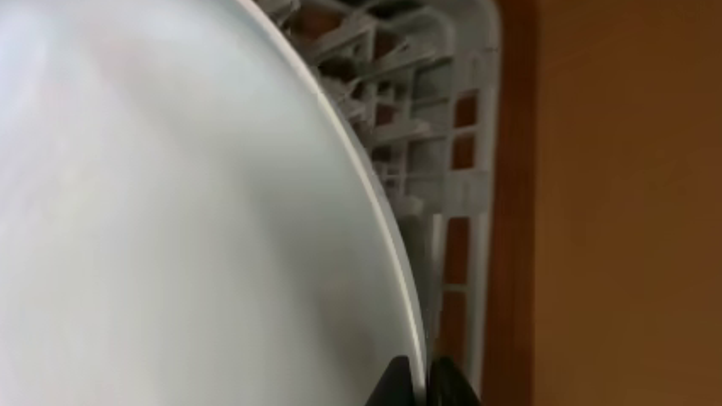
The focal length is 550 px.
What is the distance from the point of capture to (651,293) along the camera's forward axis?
458mm

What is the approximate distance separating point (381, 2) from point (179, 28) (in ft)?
1.101

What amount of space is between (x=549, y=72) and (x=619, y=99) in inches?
3.58

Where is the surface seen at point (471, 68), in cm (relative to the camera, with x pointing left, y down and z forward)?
(-8.5, -10.2, 41.0)

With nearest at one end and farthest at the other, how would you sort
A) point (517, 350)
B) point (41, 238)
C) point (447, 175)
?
point (41, 238), point (447, 175), point (517, 350)

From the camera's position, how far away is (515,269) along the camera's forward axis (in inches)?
21.68

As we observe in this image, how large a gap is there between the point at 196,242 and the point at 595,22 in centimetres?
52.5

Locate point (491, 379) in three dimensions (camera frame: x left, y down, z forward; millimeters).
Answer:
(-127, 170, 528)

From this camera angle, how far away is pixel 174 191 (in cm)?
11.7

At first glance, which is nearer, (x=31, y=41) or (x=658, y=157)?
(x=31, y=41)

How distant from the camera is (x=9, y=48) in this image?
134mm

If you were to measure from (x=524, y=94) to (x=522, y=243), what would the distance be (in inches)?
6.25

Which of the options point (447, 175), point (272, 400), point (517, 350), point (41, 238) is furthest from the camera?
point (517, 350)

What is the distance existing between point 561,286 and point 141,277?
1.584ft

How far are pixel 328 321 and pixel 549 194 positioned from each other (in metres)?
0.493

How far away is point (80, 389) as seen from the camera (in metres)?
0.139

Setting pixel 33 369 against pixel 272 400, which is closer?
pixel 272 400

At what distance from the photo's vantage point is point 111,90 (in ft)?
0.398

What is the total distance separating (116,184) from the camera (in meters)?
0.124

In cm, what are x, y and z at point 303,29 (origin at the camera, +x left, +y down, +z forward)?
(4.1, -12.6, 40.2)

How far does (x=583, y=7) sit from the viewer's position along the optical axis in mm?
538

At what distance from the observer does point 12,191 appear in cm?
13.8

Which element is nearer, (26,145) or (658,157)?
(26,145)
